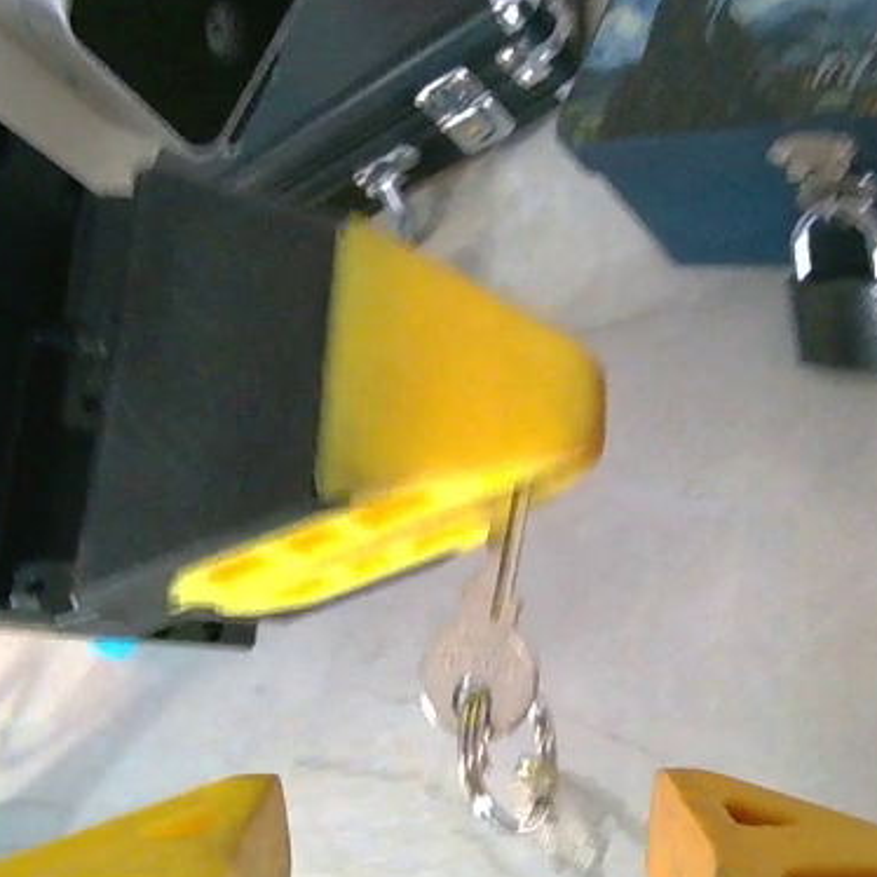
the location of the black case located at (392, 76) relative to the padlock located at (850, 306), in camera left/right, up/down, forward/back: 139 millimetres left, 125 millimetres up and 136 millimetres forward
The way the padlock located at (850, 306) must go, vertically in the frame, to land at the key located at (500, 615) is down.
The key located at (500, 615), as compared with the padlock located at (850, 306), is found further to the left in the image.
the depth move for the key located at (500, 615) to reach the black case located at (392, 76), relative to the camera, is farther
